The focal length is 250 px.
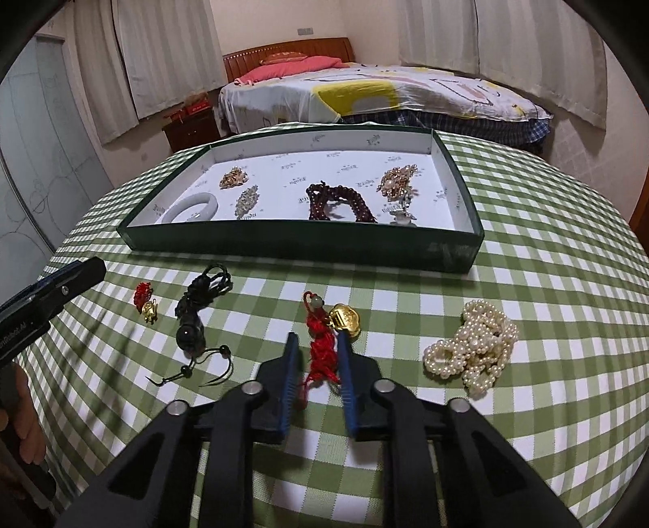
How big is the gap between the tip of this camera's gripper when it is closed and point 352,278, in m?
0.05

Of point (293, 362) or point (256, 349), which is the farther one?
point (256, 349)

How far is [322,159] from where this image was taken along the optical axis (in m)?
0.28

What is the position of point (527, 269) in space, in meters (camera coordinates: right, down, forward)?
(0.159, -0.007, 0.137)

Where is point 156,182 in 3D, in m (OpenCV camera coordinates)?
(-0.304, -0.183, 0.377)

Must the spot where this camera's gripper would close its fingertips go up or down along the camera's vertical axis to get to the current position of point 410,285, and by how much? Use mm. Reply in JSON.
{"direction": "up", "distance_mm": 32}

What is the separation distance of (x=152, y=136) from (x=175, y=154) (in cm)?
195.9

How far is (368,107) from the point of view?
0.48m

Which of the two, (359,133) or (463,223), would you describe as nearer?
(463,223)

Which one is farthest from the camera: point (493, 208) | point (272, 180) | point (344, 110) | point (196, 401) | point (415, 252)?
point (344, 110)

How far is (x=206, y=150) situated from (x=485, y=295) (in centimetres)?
39.8

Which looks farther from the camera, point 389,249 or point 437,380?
point 389,249

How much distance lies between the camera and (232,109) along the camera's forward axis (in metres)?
1.35

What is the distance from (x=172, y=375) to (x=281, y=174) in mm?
234

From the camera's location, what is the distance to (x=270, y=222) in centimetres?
15.0

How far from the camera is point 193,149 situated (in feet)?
1.84

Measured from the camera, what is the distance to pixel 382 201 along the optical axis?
0.677ft

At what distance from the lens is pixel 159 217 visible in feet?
0.86

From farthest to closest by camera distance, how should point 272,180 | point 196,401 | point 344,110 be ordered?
point 344,110 → point 272,180 → point 196,401

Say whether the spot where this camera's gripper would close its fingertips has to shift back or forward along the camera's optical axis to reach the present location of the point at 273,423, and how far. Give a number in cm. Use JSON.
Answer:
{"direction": "back", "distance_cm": 6.7}

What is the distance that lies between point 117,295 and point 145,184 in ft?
1.09

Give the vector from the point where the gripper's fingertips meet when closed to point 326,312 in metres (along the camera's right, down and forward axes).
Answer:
(0.005, -0.018, 0.008)

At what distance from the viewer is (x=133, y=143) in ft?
5.50

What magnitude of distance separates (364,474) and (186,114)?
2413 mm

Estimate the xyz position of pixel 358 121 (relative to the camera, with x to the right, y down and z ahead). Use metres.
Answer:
(0.101, -0.368, 0.494)

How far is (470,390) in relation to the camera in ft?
0.32
